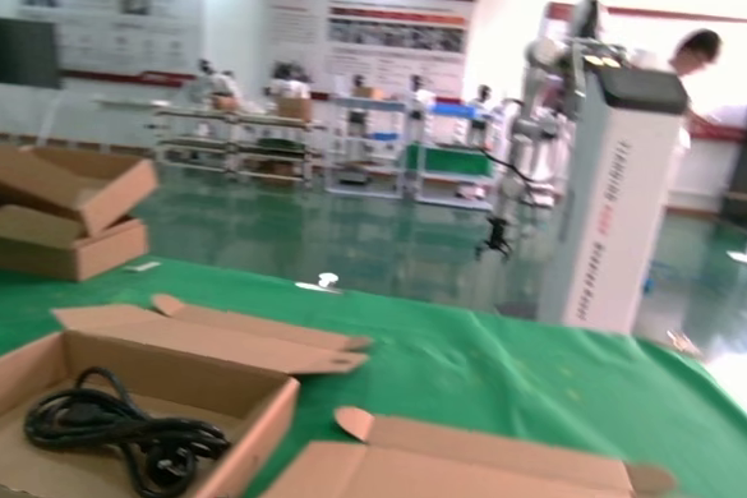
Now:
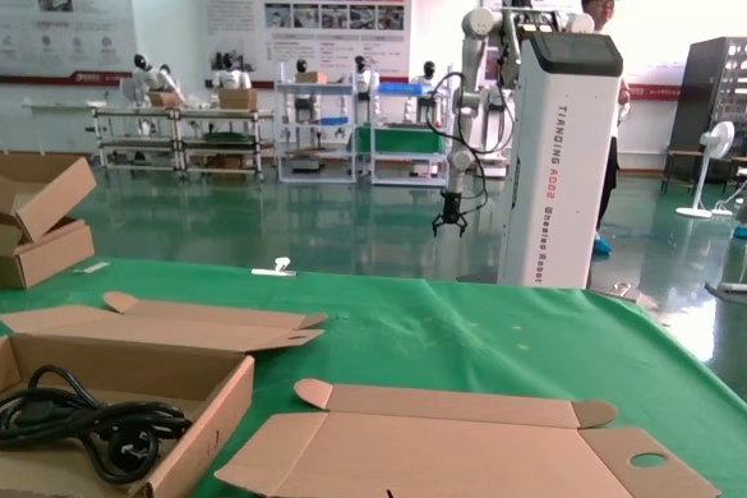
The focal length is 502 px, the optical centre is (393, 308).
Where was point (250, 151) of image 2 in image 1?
[300, 159]
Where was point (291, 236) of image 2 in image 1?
[331, 246]
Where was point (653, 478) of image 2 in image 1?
out of view
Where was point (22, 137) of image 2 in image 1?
[88, 129]
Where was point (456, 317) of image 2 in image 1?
[503, 354]
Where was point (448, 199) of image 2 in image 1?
[495, 225]
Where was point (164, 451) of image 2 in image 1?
[200, 471]
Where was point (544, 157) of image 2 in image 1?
[598, 192]
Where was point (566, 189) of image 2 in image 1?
[618, 226]
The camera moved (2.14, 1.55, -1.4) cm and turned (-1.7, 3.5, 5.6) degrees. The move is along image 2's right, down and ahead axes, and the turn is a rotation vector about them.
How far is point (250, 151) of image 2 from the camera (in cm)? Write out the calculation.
In image 1: (300, 159)
Lens distortion: small
With the camera's turn undone = (300, 159) rotated by (1.7, -3.5, -5.6) degrees = (252, 152)
Shift in x = 252 - 250 = 2 px, too small to triangulate
Depth by eye ≈ 486.0 cm
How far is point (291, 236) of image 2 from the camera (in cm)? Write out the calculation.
In image 1: (331, 246)
Lens distortion: small
With the camera's turn undone = (331, 246) rotated by (1.7, -3.5, -5.6) degrees = (293, 238)
Shift in x = 293 - 291 = 2 px, too small to triangulate
Depth by eye ≈ 346.7 cm
